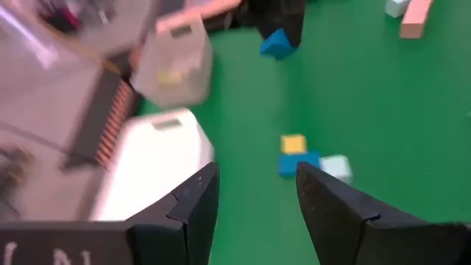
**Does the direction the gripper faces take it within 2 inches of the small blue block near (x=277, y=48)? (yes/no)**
No.

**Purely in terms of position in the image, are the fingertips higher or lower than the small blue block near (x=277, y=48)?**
Lower.

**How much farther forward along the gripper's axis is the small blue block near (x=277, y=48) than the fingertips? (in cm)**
Roughly 18.8 centimetres.

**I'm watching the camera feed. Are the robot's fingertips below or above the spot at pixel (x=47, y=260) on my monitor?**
Above.

